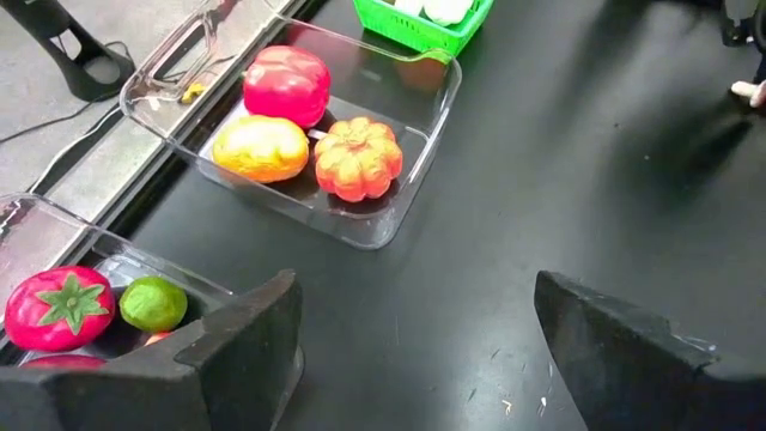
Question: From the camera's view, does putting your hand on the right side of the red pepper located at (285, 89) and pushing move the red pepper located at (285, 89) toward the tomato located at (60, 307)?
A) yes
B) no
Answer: A)

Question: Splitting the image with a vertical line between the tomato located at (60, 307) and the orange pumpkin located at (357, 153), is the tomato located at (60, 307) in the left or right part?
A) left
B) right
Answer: A)

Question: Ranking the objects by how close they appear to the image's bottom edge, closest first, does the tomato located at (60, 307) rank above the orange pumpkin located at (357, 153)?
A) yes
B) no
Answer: A)

